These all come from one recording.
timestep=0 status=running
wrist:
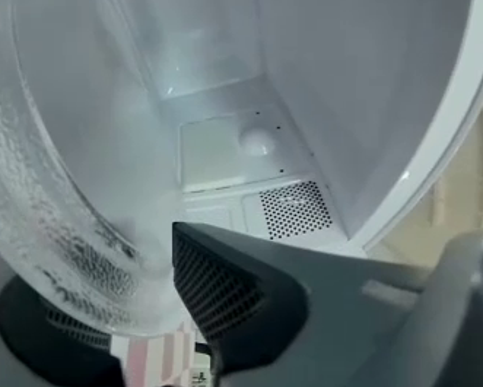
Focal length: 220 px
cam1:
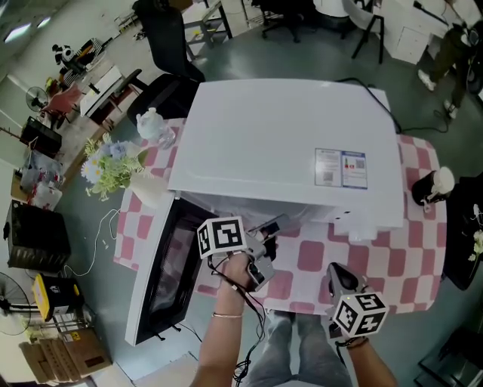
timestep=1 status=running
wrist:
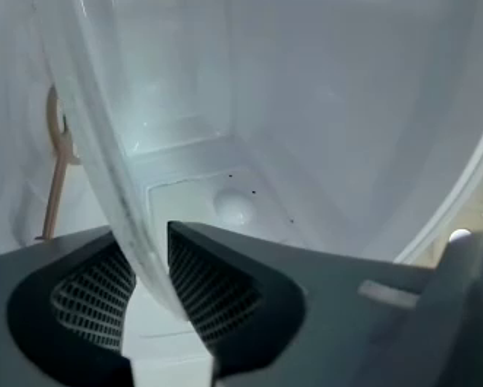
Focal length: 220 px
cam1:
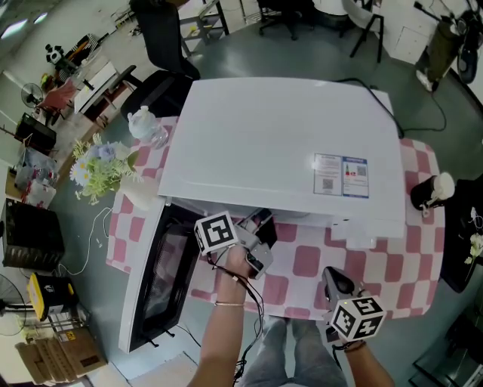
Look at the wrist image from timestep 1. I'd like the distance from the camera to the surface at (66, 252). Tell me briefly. Roughly 6.6cm.
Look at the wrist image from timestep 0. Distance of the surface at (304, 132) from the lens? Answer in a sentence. I'd say 23.9cm.
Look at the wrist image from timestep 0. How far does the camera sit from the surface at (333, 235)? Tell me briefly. Depth: 20.7cm.
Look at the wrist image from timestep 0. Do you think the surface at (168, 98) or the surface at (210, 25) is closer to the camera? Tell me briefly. Going with the surface at (210, 25).
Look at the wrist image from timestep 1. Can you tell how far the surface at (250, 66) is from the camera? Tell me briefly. Somewhere near 22.9cm.
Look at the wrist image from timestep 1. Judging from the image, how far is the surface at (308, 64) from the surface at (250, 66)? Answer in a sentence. They're about 8.8cm apart.
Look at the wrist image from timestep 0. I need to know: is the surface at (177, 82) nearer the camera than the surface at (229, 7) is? No.
